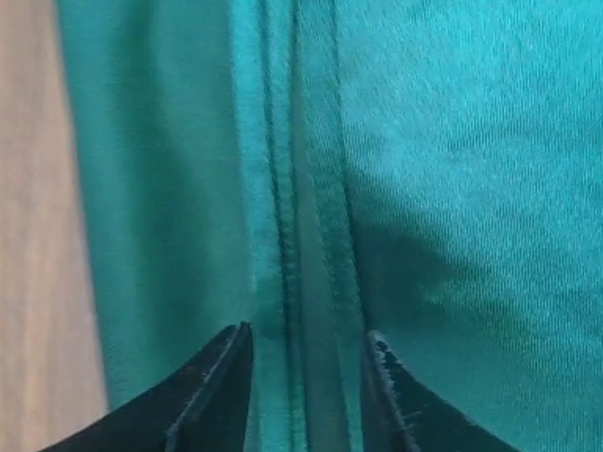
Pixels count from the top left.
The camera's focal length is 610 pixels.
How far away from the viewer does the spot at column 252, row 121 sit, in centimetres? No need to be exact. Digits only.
15
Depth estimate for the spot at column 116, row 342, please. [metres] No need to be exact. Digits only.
0.16
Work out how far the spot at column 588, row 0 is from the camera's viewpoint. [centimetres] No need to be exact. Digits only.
13
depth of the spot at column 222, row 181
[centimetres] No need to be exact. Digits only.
15
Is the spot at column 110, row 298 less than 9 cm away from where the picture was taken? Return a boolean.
false
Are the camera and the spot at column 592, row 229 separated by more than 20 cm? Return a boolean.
false
